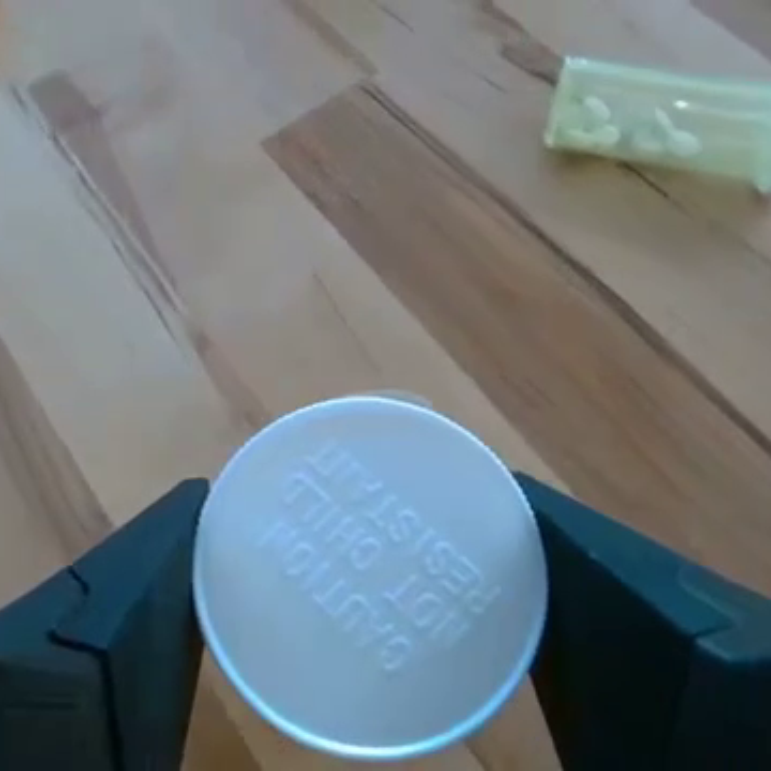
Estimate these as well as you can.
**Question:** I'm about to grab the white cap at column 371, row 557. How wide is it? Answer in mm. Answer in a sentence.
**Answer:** To grasp the white cap at column 371, row 557, the gripper must open about 44 mm.

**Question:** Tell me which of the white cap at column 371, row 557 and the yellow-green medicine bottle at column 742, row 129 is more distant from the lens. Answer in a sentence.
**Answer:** Between the white cap at column 371, row 557 and the yellow-green medicine bottle at column 742, row 129, the one lying at greater depth is the yellow-green medicine bottle.

